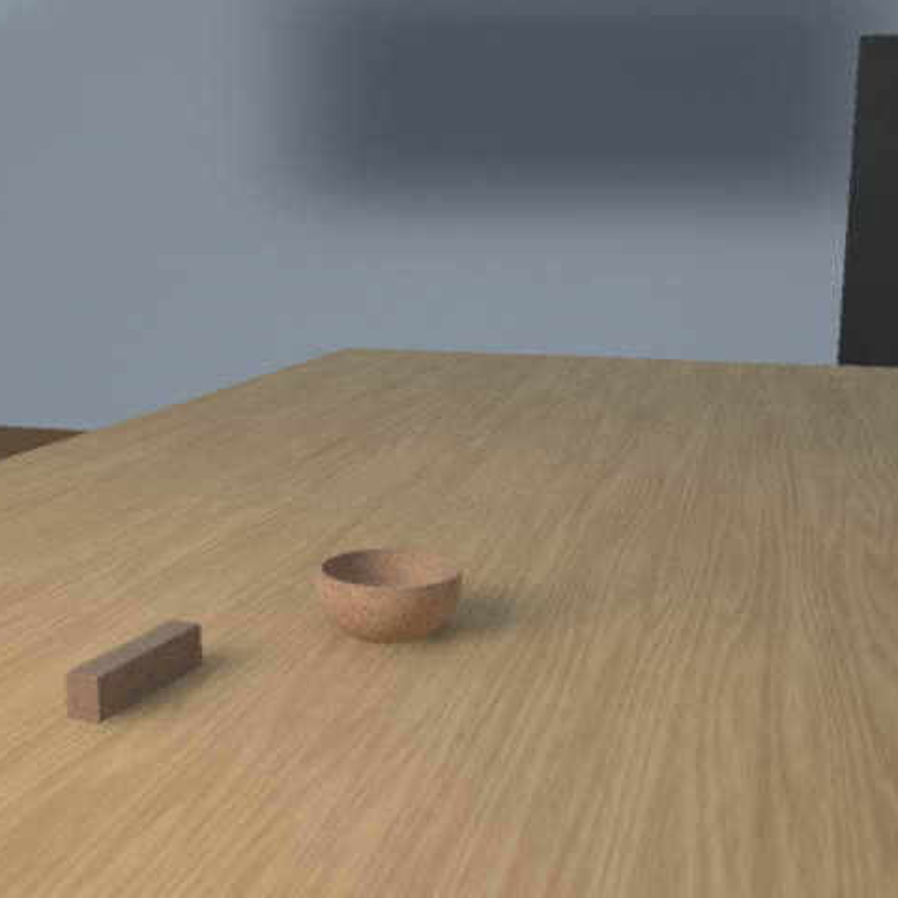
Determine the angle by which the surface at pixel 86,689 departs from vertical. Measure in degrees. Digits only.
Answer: 0
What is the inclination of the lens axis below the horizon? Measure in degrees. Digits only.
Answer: 11
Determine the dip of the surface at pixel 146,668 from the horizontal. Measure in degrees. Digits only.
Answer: 90
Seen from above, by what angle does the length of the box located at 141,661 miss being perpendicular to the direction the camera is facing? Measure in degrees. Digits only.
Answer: 68
